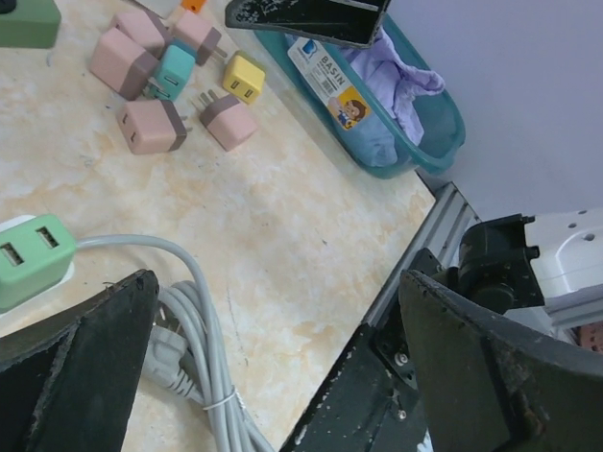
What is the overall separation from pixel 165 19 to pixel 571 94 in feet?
1.829

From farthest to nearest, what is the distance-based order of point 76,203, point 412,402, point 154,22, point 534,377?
1. point 412,402
2. point 154,22
3. point 76,203
4. point 534,377

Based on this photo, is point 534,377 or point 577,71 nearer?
point 534,377

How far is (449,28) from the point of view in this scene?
63.6 centimetres

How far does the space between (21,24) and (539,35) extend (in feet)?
2.055

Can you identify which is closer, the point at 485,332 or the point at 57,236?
the point at 485,332

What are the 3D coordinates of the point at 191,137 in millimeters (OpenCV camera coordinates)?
(-107, -85, 395)

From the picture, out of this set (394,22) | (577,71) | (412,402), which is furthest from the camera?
(394,22)

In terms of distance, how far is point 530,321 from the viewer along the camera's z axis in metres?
0.685

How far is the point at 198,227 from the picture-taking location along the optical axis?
35.4cm

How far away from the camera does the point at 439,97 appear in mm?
677

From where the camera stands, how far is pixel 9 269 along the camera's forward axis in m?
0.181

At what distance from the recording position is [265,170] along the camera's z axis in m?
0.443

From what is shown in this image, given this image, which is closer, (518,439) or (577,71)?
(518,439)

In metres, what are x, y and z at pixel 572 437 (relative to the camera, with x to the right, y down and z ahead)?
(0.041, 0.032, 0.065)

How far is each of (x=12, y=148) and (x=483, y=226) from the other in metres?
0.416

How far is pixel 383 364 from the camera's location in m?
0.425

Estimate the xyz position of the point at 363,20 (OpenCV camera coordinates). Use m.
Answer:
(0.032, -0.108, 0.219)

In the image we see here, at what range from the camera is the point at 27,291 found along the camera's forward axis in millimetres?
199

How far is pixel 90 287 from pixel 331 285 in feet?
0.772

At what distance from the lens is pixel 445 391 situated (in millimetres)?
110

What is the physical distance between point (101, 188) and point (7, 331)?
122mm

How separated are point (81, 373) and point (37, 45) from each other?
339 mm
